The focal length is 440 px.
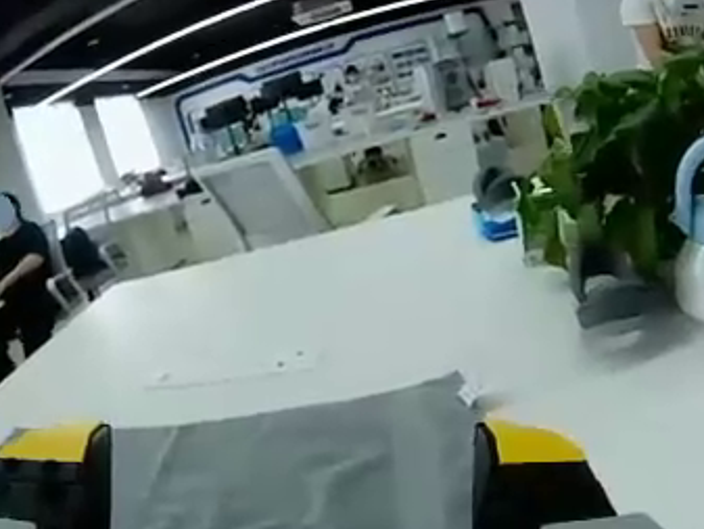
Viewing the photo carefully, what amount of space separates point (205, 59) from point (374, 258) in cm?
582.1

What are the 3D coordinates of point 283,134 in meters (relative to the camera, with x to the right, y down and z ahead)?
(-0.556, -1.076, 3.535)

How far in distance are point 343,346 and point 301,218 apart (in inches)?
30.12

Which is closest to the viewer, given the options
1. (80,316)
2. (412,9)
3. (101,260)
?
(80,316)

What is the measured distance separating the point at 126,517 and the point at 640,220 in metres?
0.64

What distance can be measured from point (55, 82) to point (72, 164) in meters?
1.15

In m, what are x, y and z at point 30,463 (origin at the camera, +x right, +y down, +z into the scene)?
(-0.067, 0.046, 0.071)

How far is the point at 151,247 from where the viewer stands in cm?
372.1

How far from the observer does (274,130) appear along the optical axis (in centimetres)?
362.0

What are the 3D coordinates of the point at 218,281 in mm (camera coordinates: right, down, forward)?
(-321, 42, 1036)

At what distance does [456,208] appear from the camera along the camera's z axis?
1.07 m

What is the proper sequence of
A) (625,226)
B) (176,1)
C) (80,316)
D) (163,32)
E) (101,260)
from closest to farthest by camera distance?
(625,226) → (80,316) → (101,260) → (176,1) → (163,32)

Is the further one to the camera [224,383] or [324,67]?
[324,67]

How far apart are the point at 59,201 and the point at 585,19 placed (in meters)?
5.78

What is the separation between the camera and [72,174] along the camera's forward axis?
489.8 centimetres

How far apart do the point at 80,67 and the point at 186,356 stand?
5642mm

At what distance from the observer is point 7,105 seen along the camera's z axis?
12.982 feet

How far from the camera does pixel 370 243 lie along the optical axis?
1010 mm

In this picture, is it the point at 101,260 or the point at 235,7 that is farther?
the point at 235,7

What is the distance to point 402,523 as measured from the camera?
328mm

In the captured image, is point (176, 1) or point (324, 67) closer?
point (176, 1)

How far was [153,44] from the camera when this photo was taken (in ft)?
15.39

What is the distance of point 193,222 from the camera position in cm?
293.7
